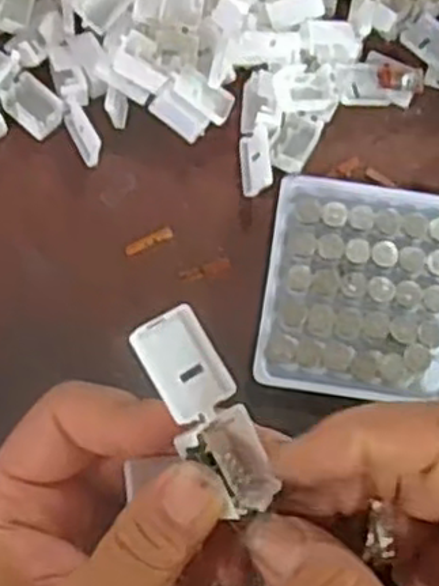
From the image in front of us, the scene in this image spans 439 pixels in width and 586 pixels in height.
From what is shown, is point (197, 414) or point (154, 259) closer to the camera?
point (197, 414)

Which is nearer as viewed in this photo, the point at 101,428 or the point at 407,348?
the point at 101,428

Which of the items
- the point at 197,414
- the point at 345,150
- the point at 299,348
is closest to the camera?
the point at 197,414

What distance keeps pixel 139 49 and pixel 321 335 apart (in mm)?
150

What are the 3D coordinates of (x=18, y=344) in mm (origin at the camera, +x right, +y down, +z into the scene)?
(-84, 21, 361)

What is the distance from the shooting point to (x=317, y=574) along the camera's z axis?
8.52 inches

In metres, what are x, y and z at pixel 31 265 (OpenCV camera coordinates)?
(-0.081, -0.012, 0.373)

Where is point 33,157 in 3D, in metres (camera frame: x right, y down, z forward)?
(-0.084, -0.061, 0.391)

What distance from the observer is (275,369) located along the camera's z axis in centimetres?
35.5

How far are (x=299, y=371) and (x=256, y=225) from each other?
2.67 inches

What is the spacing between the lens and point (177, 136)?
15.34 inches

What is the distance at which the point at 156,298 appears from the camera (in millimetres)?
370

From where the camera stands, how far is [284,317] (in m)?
0.362

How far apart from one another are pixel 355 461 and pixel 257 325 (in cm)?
15.1

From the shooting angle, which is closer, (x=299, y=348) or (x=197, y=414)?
(x=197, y=414)

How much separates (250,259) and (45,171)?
102mm

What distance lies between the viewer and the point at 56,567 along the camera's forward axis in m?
0.241

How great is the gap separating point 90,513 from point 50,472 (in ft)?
0.062

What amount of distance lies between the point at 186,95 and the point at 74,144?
0.057 metres

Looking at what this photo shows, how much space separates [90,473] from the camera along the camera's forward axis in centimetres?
25.1

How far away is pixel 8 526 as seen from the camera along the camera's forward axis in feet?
0.787

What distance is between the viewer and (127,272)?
374 millimetres

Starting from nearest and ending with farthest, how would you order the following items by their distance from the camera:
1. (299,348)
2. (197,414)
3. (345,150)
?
(197,414), (299,348), (345,150)
